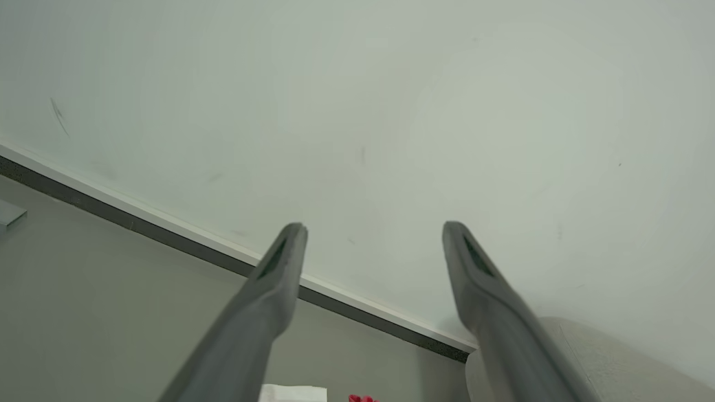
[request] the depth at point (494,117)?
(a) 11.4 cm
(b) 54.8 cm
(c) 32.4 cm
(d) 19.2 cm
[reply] (b) 54.8 cm
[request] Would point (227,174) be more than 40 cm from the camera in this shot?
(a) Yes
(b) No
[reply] (a) Yes
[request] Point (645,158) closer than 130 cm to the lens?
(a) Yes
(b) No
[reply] (a) Yes
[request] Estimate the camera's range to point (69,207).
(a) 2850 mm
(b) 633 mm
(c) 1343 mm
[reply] (b) 633 mm
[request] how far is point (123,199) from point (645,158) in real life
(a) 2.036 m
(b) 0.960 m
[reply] (b) 0.960 m
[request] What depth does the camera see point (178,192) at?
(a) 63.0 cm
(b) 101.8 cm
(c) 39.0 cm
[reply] (a) 63.0 cm
